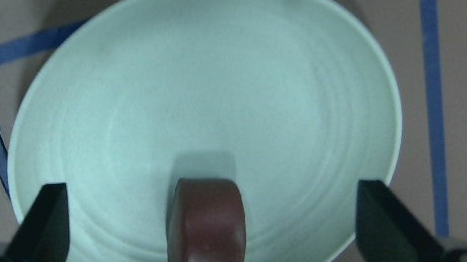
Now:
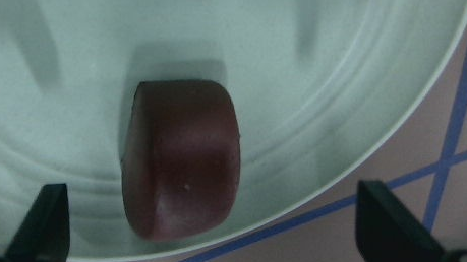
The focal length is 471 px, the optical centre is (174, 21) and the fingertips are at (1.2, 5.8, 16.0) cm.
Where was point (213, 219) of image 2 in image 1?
out of view
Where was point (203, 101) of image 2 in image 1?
[220, 192]
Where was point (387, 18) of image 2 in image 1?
[349, 136]
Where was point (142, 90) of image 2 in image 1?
[180, 184]
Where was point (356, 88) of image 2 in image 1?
[338, 189]
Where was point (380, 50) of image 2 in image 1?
[349, 159]
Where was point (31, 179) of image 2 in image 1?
[106, 246]
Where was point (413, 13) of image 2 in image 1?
[366, 133]
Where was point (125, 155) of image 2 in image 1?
[169, 230]
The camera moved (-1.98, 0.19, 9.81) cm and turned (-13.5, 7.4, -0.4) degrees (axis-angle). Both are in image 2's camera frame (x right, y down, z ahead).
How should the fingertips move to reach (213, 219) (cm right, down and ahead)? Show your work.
Same point in image 1: out of view, so can't triangulate
Estimated depth ≈ 16.6 cm
Right of the camera = (x − centre x) × depth ÷ focal length = (213 − 174) × 16.6 ÷ 471 = 1.4 cm
Down from the camera = (y − centre y) × depth ÷ focal length = (219 − 21) × 16.6 ÷ 471 = 7.0 cm
Offset = (right, down, depth) − fingertips = (1.4, 7.0, 16.6) − (1.2, 5.8, 16.0) = (0.2, 1.2, 0.6) cm
Between the fingers? maybe
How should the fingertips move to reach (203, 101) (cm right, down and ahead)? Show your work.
Same point in image 1: (220, 192)
Lens distortion: small
With the camera's turn undone = (220, 192) rotated by (13.5, -7.4, 0.4) degrees = (157, 74)
Disparity in x = 157 − 203 = -46 px
Pixels from centre = 157 − 174 = -17 px
Depth = (focal length × move right − pixels from centre × move ahead) ÷ disparity = (471 × (-1.98) − (-17) × 9.81) ÷ (-46) = (-932.58 − (-166.77)) ÷ (-46) = -765.81 ÷ (-46) = 16.6 cm
Right of the camera = (x − centre x) × depth ÷ focal length = (203 − 174) × 16.6 ÷ 471 = 1.0 cm
Down from the camera = (y − centre y) × depth ÷ focal length = (101 − 21) × 16.6 ÷ 471 = 2.8 cm
Offset = (right, down, depth) − fingertips = (1.0, 2.8, 16.6) − (1.2, 5.8, 16.0) = (-0.2, -3.0, 0.6) cm
Between the fingers? no
